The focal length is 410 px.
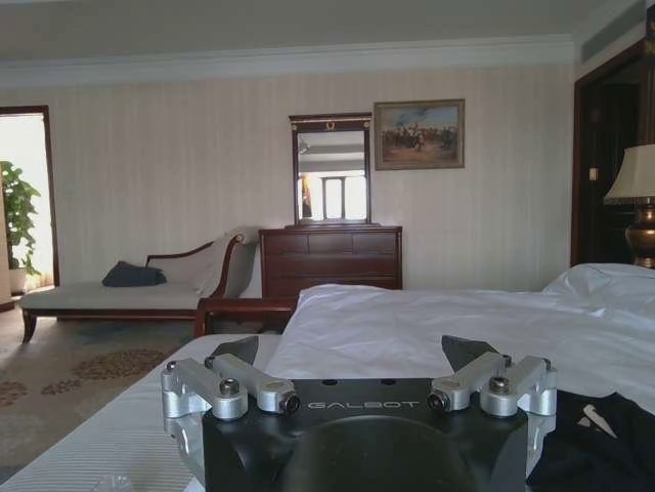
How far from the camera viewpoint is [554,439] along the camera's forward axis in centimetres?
51.0

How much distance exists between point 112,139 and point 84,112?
0.365 m

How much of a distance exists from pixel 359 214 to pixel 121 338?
2.214 metres

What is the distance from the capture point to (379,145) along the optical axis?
3568 millimetres

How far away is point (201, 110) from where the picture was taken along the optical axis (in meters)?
3.643

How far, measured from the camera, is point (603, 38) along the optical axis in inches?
118.73

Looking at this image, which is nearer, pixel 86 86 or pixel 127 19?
pixel 127 19

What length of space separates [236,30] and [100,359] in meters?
2.654

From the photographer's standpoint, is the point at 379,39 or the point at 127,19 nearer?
the point at 127,19

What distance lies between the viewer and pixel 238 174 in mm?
3669

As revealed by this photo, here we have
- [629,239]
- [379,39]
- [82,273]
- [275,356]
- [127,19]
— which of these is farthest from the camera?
[82,273]

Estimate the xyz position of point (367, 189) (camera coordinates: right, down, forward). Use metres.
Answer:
(0.341, -0.565, 3.579)

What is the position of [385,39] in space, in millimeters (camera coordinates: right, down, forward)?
(474, -1810, 3398)

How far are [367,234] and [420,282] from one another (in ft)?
2.621

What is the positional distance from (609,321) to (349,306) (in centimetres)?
77.8

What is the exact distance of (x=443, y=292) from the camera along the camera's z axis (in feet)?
5.233

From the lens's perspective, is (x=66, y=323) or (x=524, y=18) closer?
(x=524, y=18)

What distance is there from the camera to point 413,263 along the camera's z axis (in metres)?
3.636

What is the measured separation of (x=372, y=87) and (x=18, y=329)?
3.760 m

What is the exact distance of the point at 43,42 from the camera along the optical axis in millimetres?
3285

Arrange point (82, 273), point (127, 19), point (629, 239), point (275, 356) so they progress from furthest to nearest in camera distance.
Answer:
point (82, 273) → point (127, 19) → point (629, 239) → point (275, 356)

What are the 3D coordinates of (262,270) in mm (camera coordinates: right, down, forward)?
(-537, 138, 3244)

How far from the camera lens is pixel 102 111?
12.124ft
